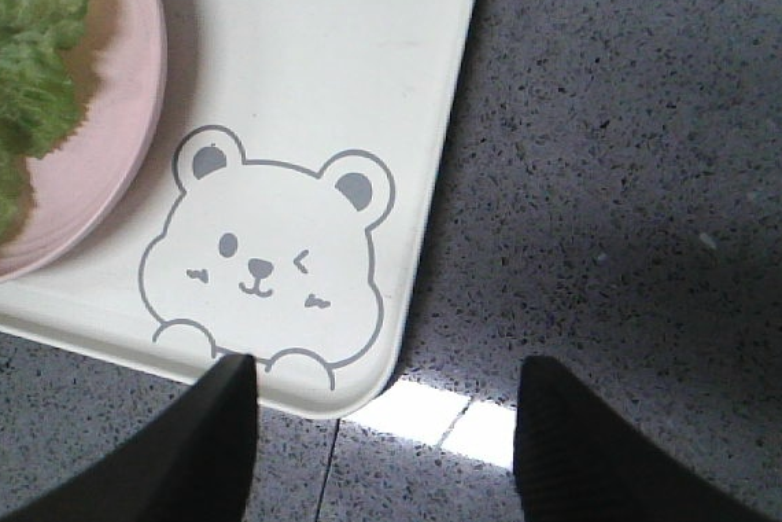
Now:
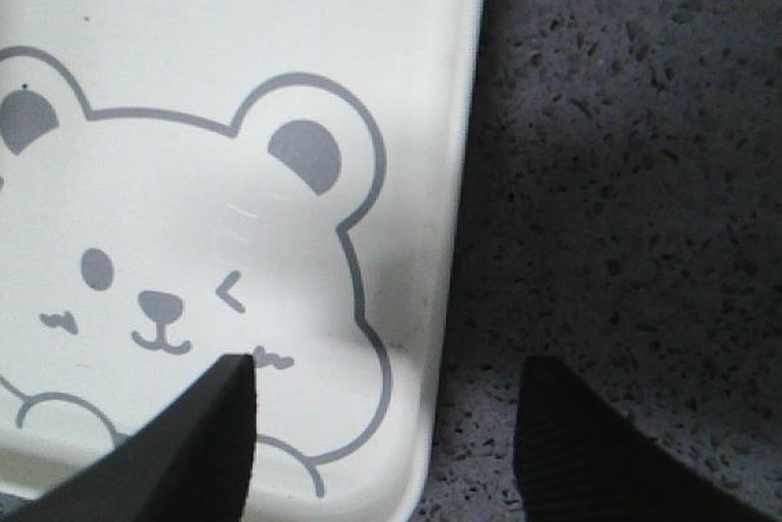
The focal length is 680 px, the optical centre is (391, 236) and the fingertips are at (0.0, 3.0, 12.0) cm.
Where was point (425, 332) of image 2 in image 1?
[404, 290]
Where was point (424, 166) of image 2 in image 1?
[413, 200]
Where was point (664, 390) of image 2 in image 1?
[528, 331]
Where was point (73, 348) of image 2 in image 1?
[202, 291]
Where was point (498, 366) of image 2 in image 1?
[442, 314]
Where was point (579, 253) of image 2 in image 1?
[488, 252]
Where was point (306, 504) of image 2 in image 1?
[322, 393]
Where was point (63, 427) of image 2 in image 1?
[183, 342]
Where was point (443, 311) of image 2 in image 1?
[414, 280]
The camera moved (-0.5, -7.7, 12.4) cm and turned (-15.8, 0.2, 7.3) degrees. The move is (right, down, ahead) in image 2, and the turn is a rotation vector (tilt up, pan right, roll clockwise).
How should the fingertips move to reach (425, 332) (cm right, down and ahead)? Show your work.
In image 1: (404, 290)
Lens distortion: small
With the camera's turn undone = (404, 290) rotated by (15.8, -0.2, -7.3) degrees = (397, 99)
Disparity in y = 99 - 332 = -233 px
Pixels from centre = 99 - 236 = -137 px
Depth = (focal length * move down - pixels from centre * move ahead) / disparity = (680 * (-7.7) - (-137) * 12.4) / (-233) = (-5236 - (-1698.8)) / (-233) = -3537.2 / (-233) = 15.2 cm
Right of the camera = (x - centre x) * depth / focal length = (425 - 391) * 15.2 / 680 = 0.8 cm
Down from the camera = (y - centre y) * depth / focal length = (332 - 236) * 15.2 / 680 = 2.1 cm
From the fingertips = (right, down, depth) - fingertips = (0.8, 2.1, 15.2) - (0.0, 3.0, 12.0) = (0.8, -0.9, 3.2) cm
Between the fingers? no
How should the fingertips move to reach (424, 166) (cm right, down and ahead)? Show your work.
In image 1: (413, 200)
Lens distortion: small
With the camera's turn undone = (413, 200) rotated by (15.8, -0.2, -7.3) degrees = (394, 2)
Disparity in y = 2 - 166 = -164 px
Pixels from centre = 2 - 236 = -234 px
Depth = (focal length * move down - pixels from centre * move ahead) / disparity = (680 * (-7.7) - (-234) * 12.4) / (-164) = (-5236 - (-2901.6)) / (-164) = -2334.4 / (-164) = 14.2 cm
Right of the camera = (x - centre x) * depth / focal length = (424 - 391) * 14.2 / 680 = 0.7 cm
Down from the camera = (y - centre y) * depth / focal length = (166 - 236) * 14.2 / 680 = -1.5 cm
From the fingertips = (right, down, depth) - fingertips = (0.7, -1.5, 14.2) - (0.0, 3.0, 12.0) = (0.7, -4.5, 2.2) cm
Between the fingers? no
